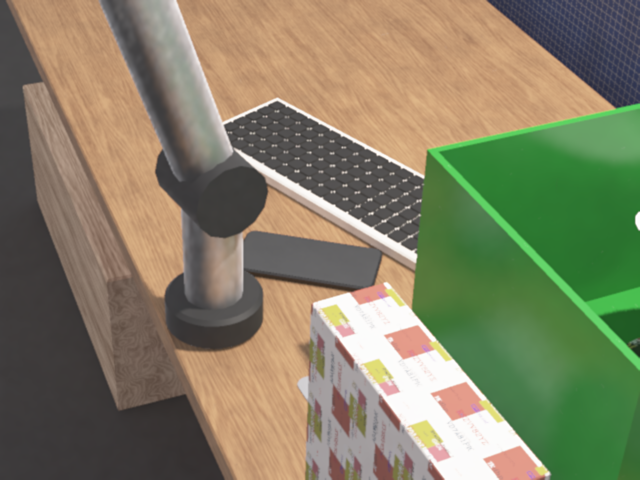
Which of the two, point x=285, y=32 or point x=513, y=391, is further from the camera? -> point x=285, y=32
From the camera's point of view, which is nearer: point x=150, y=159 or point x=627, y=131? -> point x=627, y=131
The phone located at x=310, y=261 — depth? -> approximately 1221 millimetres
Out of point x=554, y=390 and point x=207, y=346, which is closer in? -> point x=554, y=390
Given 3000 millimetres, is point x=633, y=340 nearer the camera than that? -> yes
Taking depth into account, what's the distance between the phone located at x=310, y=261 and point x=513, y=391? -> approximately 332 millimetres
